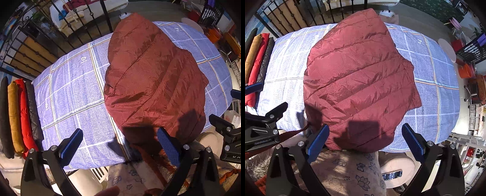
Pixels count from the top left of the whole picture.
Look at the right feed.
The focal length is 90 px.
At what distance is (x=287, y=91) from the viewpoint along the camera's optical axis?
1.210 feet

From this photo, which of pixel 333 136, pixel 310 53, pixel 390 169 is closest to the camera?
pixel 310 53

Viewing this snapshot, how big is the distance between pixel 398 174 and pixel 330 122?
0.845 meters

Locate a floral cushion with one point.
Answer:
[350, 170]

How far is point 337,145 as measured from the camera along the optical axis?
35.7 cm

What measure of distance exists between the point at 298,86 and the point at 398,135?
573 millimetres

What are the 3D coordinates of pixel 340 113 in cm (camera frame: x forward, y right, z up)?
(33.7, -9.0, -5.7)

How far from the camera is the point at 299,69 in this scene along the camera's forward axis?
1.289ft

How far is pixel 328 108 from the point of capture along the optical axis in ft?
1.056

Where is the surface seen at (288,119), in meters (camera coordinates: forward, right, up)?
(0.348, -0.392, -0.107)

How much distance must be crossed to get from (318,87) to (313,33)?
0.435 metres

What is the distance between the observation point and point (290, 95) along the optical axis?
1.208 feet

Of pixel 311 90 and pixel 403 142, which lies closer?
pixel 311 90

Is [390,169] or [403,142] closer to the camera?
[403,142]

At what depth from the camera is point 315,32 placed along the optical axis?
416mm

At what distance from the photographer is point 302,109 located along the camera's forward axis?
1.208ft

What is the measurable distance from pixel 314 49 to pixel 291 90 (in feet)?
0.915

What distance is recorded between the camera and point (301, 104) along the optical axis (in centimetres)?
37.0
